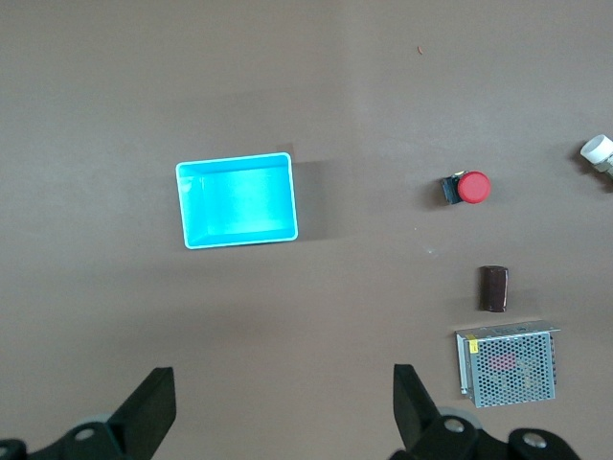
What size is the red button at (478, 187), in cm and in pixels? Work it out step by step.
Actual size ~ 3.9 cm
Opposite edges: (458, 187), (490, 187)
Apparent size = 490 - 458 = 32 px
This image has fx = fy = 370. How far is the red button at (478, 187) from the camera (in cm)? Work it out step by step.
Distance = focal length * actual size / apparent size = 370 * 3.9 / 32 = 45.1 cm
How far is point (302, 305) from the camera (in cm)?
54.3
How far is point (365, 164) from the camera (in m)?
0.52
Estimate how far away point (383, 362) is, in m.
0.55
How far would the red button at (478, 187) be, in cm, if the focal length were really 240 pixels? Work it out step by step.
Distance = focal length * actual size / apparent size = 240 * 3.9 / 32 = 29.2 cm
